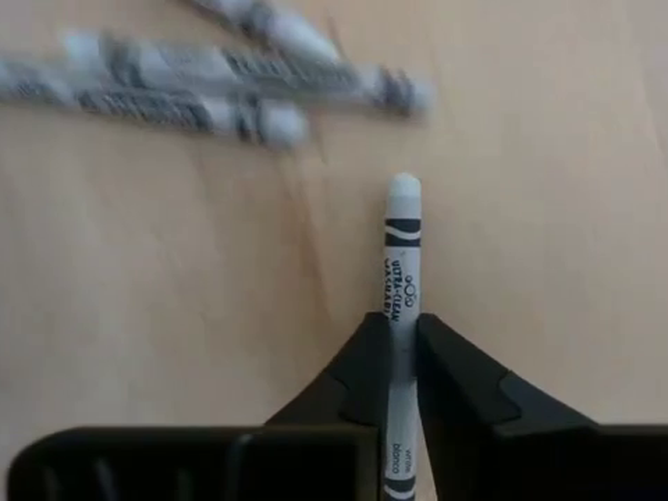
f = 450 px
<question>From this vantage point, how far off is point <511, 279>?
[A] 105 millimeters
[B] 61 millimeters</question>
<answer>[A] 105 millimeters</answer>
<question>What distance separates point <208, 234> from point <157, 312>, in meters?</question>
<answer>0.021 meters</answer>
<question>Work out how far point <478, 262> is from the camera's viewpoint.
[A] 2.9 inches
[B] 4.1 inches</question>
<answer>[B] 4.1 inches</answer>
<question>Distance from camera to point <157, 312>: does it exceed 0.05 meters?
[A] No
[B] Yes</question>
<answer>[B] Yes</answer>
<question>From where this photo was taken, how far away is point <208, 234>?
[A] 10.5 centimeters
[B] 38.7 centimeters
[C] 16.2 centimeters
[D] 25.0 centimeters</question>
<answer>[A] 10.5 centimeters</answer>
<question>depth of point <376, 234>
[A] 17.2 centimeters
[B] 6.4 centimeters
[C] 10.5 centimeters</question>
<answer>[C] 10.5 centimeters</answer>
